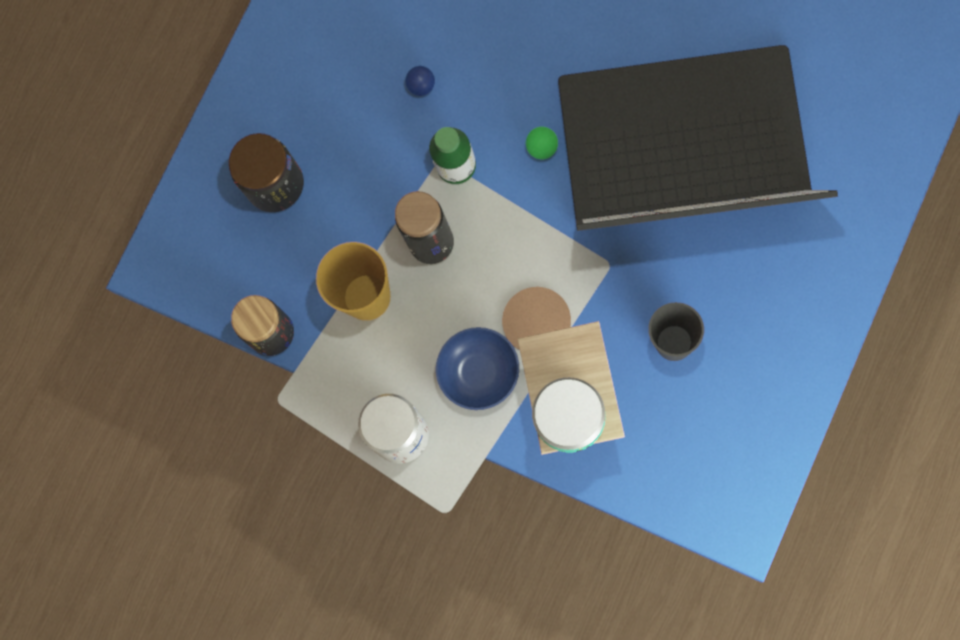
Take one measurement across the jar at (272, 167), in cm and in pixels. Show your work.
Real span ≈ 7.8 cm
Edge pixels: (241, 190), (290, 155)
Span in the image = sqrt((290 - 241)^2 + (190 - 155)^2) = 60 px
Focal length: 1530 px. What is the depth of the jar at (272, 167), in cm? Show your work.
Distance from the camera = focal length * real span / span in the image = 1530 * 7.8 / 60 = 198.9 cm
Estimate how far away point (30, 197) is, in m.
2.85
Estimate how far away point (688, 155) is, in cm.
199.5
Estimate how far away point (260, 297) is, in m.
1.92
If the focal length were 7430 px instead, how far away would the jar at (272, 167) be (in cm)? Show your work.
Distance from the camera = focal length * real span / span in the image = 7430 * 7.8 / 60 = 965.9 cm
